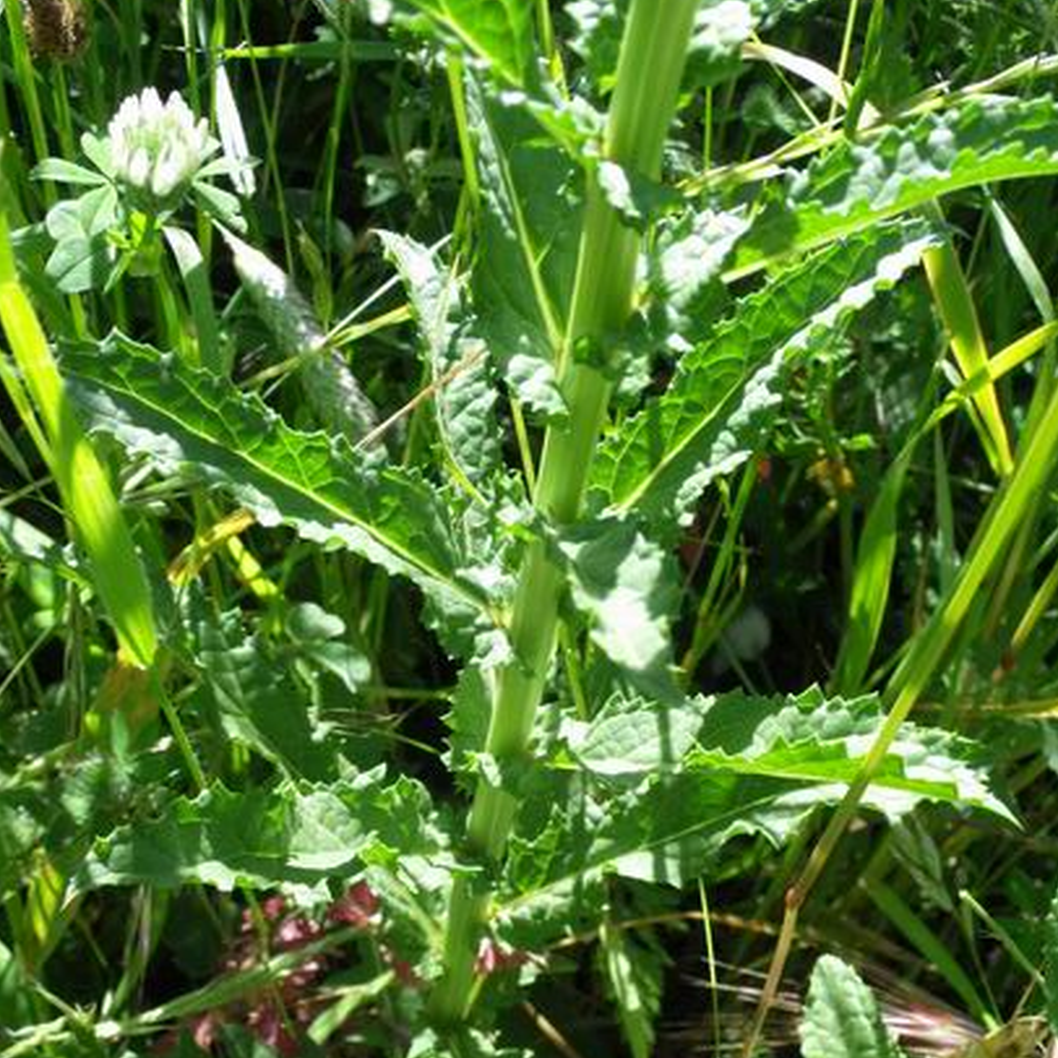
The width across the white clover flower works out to 2 cm.
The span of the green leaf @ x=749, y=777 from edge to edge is 3 cm.
